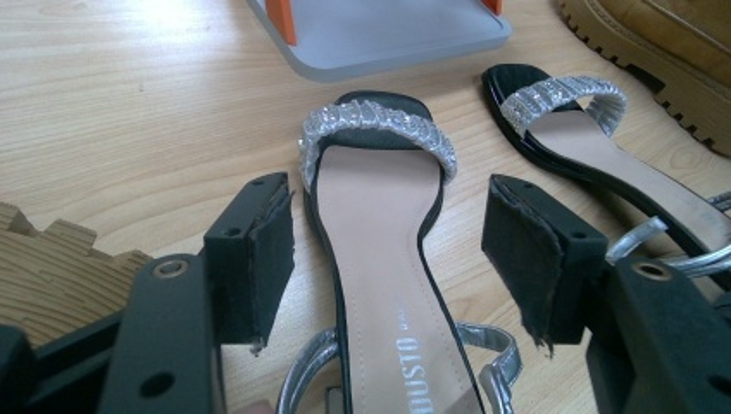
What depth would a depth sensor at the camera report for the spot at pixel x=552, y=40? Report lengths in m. That's 0.413 meters.
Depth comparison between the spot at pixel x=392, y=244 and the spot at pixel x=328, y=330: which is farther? The spot at pixel x=392, y=244 is the more distant one.
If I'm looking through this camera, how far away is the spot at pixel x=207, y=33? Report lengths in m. It's roughly 0.278 meters from the lens.
